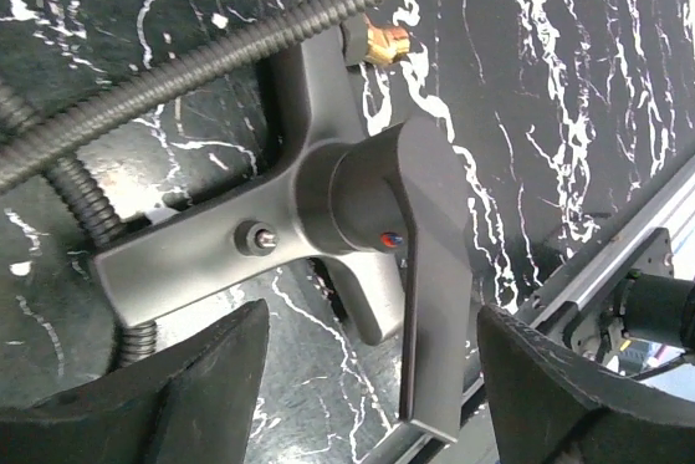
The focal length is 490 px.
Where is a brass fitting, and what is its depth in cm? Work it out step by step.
Pixel: (388, 42)
Edge pixels: (387, 65), (388, 27)
Span in pixels = sqrt((388 - 387)^2 + (65 - 27)^2) = 38 px
True span: about 1.9 cm
Distance from the camera = focal length * true span / span in pixels = 490 * 1.9 / 38 = 24.5 cm
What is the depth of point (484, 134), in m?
0.340
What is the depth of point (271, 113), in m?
0.244
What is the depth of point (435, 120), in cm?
31.0
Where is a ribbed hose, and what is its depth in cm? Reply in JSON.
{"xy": [15, 161], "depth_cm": 16.6}
